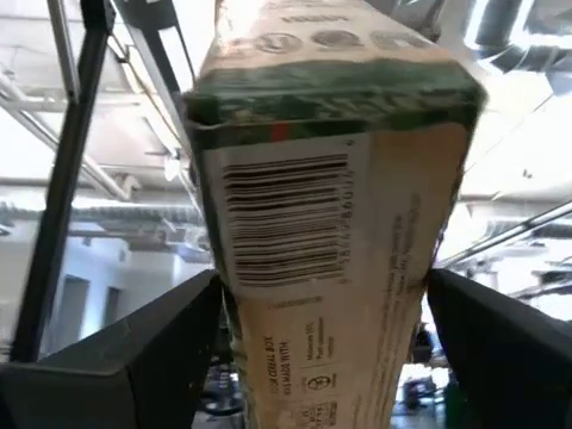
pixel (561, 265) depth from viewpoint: 473 cm
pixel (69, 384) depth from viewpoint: 4 cm
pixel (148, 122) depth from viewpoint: 337 cm
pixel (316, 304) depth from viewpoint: 9 cm
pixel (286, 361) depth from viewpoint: 10 cm
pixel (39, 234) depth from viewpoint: 65 cm
